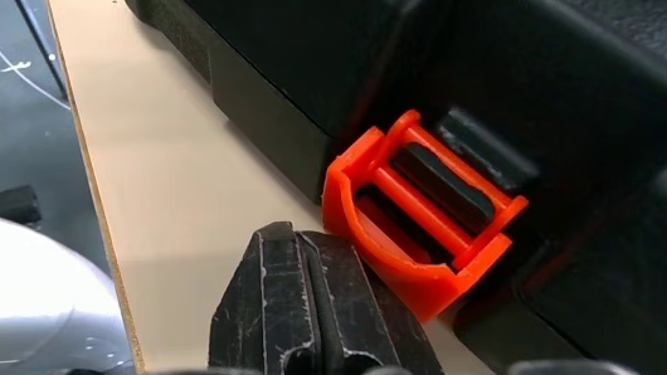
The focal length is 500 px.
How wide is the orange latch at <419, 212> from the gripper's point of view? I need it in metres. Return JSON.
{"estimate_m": 0.029}
